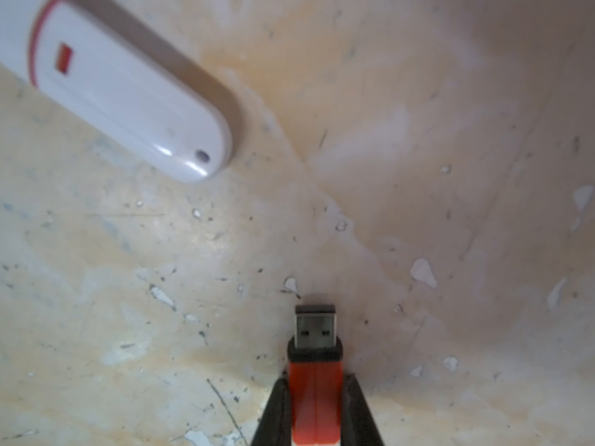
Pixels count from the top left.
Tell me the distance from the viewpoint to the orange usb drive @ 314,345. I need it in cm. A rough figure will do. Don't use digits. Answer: eight centimetres
